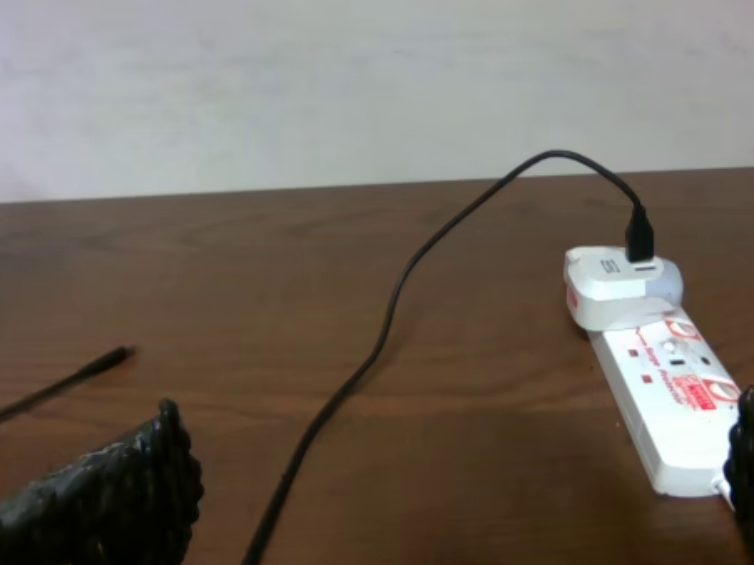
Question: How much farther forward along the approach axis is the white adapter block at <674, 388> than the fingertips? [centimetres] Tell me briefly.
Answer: Still 17.0 cm.

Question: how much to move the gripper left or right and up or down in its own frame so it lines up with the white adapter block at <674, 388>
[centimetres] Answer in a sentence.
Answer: Move the gripper 12.1 cm right and 11.4 cm down.

